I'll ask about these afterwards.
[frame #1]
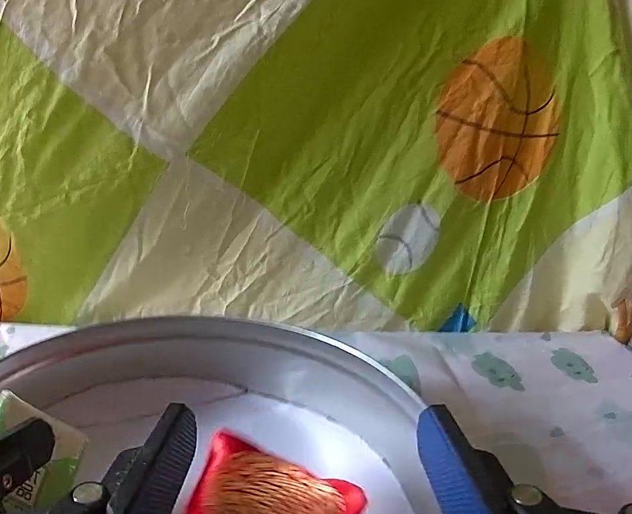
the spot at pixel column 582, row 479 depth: 7.9 in
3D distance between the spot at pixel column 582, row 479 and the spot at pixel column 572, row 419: 2.7 in
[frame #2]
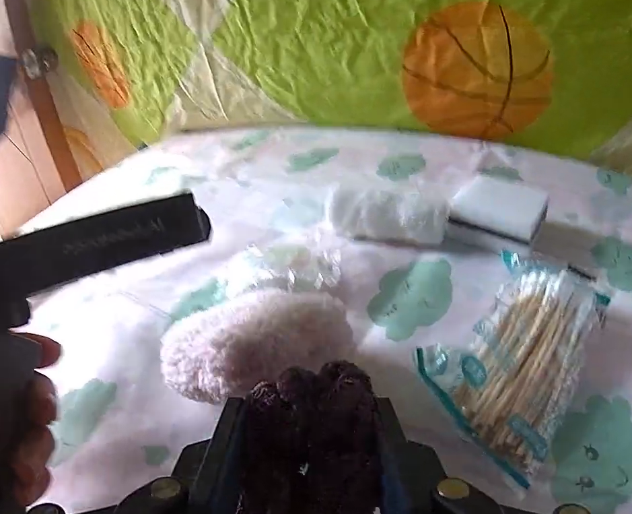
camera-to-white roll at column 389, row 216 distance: 10.3 in
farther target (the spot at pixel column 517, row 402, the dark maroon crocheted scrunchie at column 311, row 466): the spot at pixel column 517, row 402
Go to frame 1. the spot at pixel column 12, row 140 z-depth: 11.9 in
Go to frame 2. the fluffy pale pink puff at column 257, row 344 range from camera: 6.2 in
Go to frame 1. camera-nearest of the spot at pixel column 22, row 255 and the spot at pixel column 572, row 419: the spot at pixel column 572, row 419
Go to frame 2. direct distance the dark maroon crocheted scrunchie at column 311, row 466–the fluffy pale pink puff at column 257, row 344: 2.6 in
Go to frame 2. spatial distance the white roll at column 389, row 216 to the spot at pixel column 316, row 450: 7.2 in
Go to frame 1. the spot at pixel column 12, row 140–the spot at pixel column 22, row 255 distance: 4.7 in
